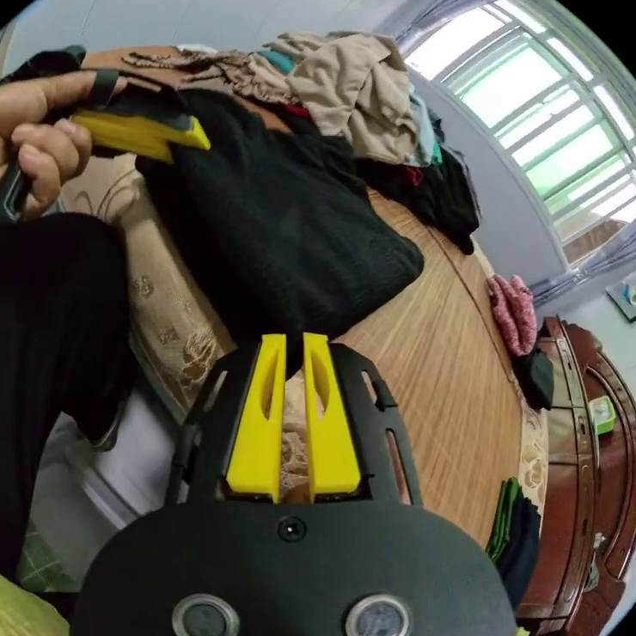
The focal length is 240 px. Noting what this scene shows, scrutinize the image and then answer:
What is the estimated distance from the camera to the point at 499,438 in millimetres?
534

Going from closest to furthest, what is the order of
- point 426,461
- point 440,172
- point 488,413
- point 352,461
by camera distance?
1. point 352,461
2. point 426,461
3. point 488,413
4. point 440,172

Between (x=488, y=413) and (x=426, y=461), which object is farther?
(x=488, y=413)

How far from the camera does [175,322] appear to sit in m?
0.21

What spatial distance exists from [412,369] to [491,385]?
0.47 metres

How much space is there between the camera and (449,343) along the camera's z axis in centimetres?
49.8

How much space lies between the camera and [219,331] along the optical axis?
0.22 meters

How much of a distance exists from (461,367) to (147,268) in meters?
0.61

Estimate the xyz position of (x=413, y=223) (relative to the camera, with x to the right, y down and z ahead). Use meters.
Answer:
(0.299, -0.297, 0.696)

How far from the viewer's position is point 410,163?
58.0 centimetres

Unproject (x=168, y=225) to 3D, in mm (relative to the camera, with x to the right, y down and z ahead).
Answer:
(-156, -104, 217)

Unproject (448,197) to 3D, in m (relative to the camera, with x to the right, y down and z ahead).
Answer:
(0.478, -0.450, 0.759)

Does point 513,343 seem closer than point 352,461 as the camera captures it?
No

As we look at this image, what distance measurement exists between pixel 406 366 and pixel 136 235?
1.318ft

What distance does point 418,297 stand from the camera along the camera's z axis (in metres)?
0.48

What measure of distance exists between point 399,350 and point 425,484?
208 millimetres

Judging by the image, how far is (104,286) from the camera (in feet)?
0.58

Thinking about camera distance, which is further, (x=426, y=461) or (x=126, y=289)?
(x=426, y=461)

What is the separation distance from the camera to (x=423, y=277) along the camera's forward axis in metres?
0.55

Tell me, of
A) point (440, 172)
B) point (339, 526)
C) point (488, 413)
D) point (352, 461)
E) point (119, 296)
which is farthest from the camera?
point (440, 172)

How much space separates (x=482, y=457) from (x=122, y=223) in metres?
0.78

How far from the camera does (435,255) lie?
0.69m

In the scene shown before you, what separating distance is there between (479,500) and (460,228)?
93.0cm
